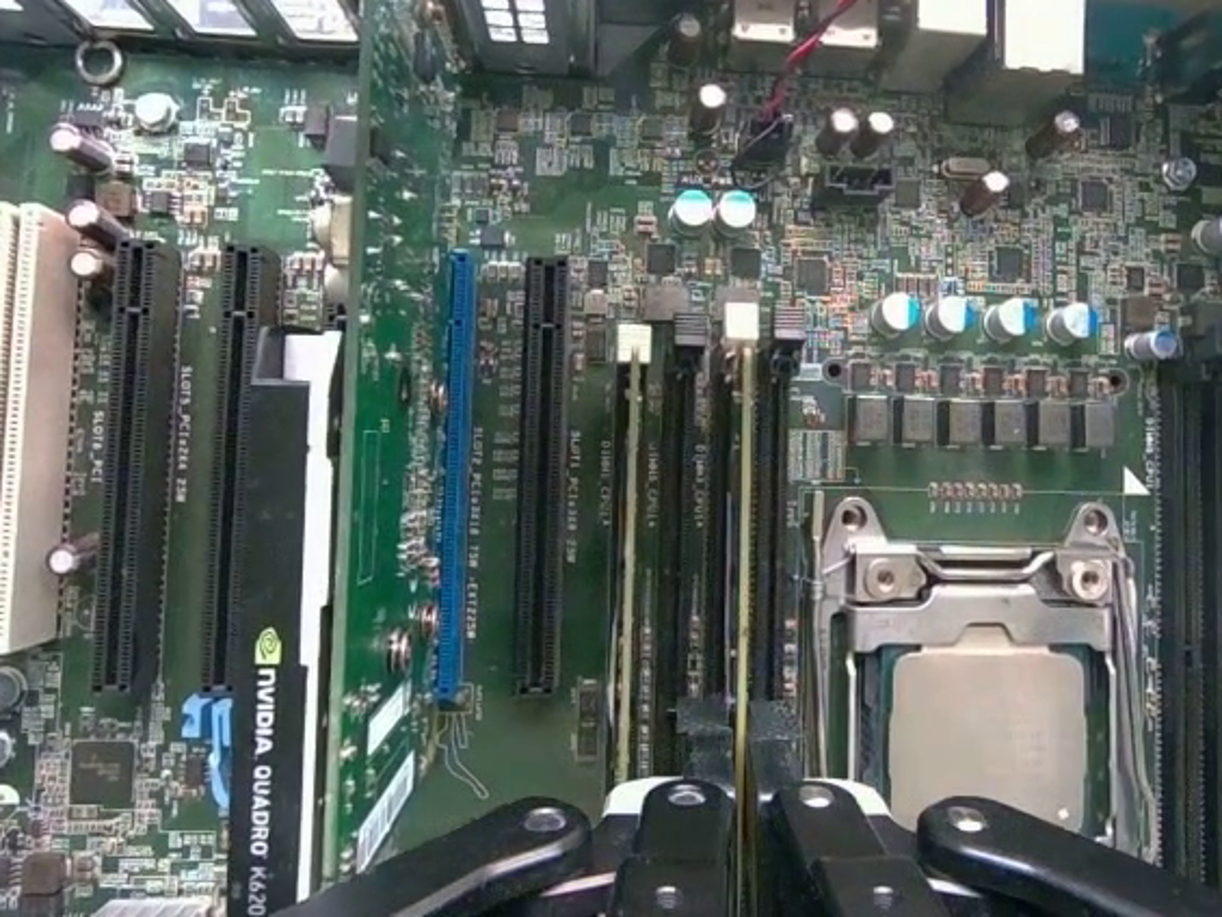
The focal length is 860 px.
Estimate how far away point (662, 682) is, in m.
0.180
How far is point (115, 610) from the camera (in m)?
0.167
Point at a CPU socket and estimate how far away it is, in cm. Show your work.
Location: (987, 693)
Edges: (820, 671), (1139, 679)
Span in pixels = sqrt((1139 - 820)^2 + (679 - 671)^2) = 319 px
Real span: about 7.2 cm
Distance = focal length * real span / span in pixels = 860 * 7.2 / 319 = 19.4 cm
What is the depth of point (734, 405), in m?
0.179
